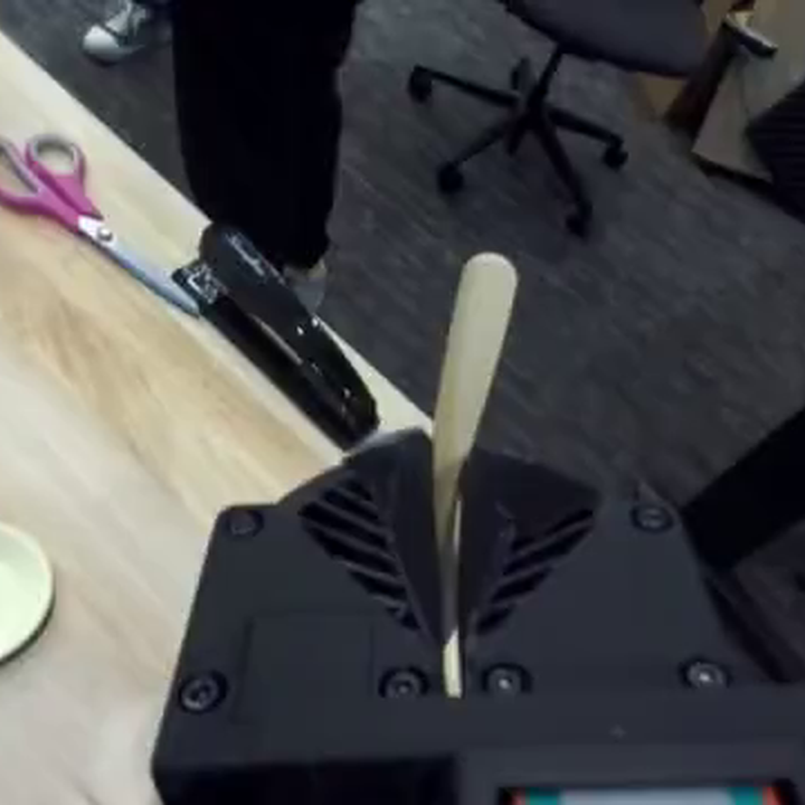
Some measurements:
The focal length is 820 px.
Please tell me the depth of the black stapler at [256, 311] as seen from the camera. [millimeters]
556

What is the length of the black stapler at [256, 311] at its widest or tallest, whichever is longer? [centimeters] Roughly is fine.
17

